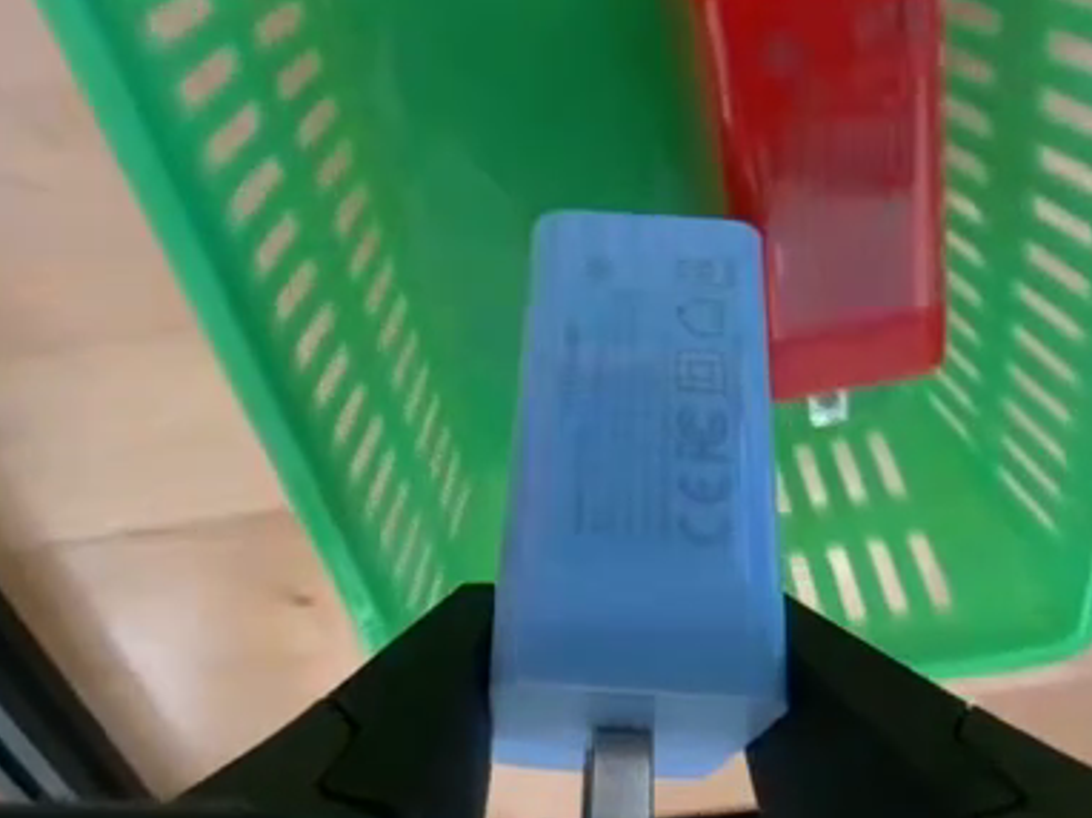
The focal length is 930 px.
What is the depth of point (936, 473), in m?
0.159
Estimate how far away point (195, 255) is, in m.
0.104
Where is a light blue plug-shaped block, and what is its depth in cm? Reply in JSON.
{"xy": [633, 484], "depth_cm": 8.7}
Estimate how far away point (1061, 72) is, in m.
0.108
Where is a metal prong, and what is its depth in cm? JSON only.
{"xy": [610, 802], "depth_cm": 8.7}
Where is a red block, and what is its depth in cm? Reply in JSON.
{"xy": [819, 170], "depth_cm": 11.1}
